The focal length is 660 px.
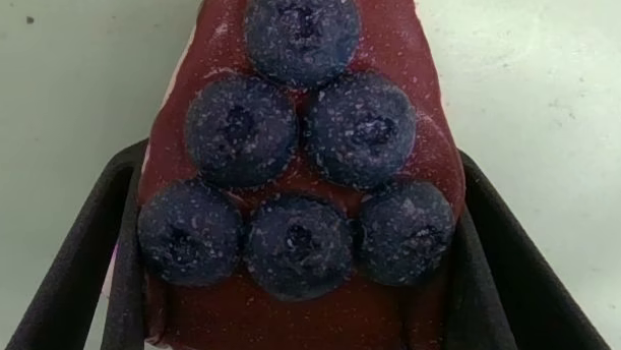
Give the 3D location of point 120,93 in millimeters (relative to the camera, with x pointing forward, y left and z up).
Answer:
(137, 41, 17)

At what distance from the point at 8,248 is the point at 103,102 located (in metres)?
0.04

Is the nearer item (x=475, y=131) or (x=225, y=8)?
(x=225, y=8)

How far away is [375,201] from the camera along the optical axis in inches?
3.98

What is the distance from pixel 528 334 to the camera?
10.1 cm

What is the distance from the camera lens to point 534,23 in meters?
0.14

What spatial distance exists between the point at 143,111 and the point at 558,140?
0.09 metres

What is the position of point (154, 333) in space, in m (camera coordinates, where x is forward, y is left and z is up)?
(0.105, 0.026, -0.026)

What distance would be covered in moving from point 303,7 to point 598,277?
10.1cm

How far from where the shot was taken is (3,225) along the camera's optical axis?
140 millimetres

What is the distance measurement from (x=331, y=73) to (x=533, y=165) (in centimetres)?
6.9

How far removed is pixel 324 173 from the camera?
100mm

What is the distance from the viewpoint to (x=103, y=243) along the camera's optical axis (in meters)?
0.11

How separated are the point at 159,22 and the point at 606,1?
91 mm

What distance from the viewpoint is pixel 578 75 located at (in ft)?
0.48

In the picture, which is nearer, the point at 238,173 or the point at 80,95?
the point at 238,173

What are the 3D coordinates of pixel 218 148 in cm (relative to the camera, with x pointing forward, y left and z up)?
(9.5, 1.4, 0.4)

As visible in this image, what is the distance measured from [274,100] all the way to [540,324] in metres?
0.05

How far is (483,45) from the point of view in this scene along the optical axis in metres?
0.14

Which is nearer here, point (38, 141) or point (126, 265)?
point (126, 265)

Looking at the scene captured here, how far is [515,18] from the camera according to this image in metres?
0.14
